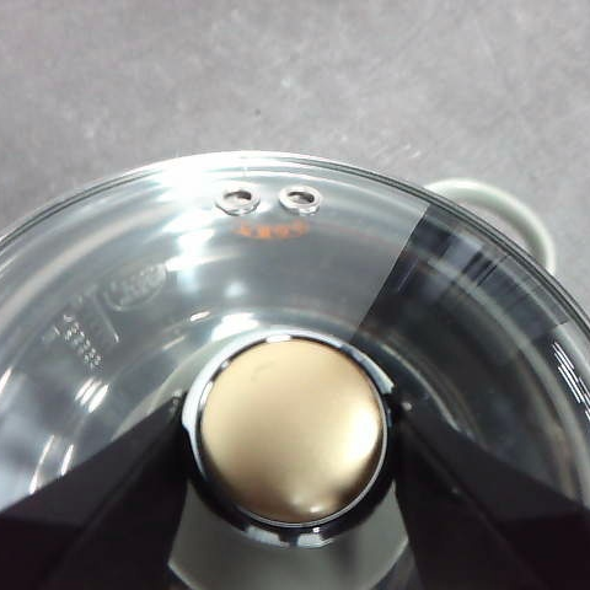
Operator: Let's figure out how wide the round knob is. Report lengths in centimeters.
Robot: Around 3.5 centimeters
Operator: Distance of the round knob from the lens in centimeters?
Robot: Around 10.7 centimeters
